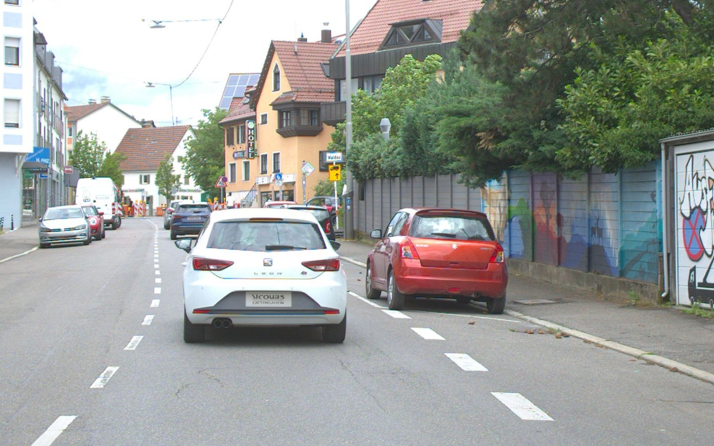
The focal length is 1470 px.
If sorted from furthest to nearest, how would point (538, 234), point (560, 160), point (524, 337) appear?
point (538, 234) > point (560, 160) > point (524, 337)

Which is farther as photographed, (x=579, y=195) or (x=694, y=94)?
(x=579, y=195)

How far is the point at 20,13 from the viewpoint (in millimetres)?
73803

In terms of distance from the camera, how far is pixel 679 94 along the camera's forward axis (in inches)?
830

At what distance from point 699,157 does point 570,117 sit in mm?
4731

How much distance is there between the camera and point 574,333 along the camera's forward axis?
1811 cm

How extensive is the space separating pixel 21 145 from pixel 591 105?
55.4 m

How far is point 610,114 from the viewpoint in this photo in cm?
2213

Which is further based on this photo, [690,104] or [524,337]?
[690,104]

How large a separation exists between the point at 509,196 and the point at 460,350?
1589cm

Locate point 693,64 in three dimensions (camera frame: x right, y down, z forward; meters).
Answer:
(4.80, -2.25, 20.96)

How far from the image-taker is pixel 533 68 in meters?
23.4

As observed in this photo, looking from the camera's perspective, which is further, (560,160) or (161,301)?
(560,160)

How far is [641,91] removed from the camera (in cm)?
2232

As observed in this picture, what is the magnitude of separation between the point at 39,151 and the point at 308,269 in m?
62.0

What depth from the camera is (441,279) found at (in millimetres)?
20755

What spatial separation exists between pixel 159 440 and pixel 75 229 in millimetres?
43402

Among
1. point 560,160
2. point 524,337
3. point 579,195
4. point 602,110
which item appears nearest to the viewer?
point 524,337

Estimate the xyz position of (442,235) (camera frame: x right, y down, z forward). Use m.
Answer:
(1.24, 0.18, 21.37)

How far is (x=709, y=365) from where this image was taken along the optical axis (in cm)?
1466

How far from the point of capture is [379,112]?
2241 inches

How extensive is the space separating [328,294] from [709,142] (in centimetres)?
740

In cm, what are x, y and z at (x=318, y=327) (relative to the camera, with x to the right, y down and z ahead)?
(-39, 104, 1476)
